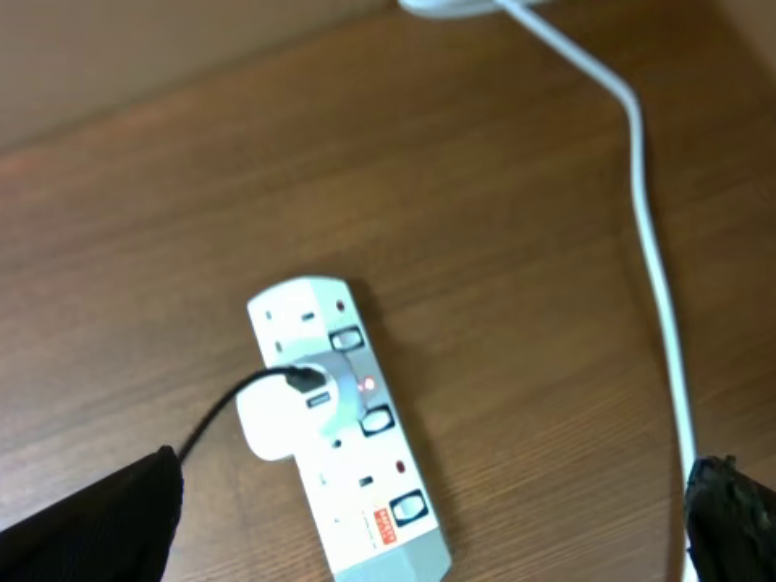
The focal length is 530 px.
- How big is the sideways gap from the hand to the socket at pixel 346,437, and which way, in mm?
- Around 54 mm to the left.
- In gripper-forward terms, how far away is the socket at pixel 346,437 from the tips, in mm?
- Around 176 mm forward.
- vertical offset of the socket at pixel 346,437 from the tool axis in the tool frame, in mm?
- It's 139 mm down in the gripper's frame.
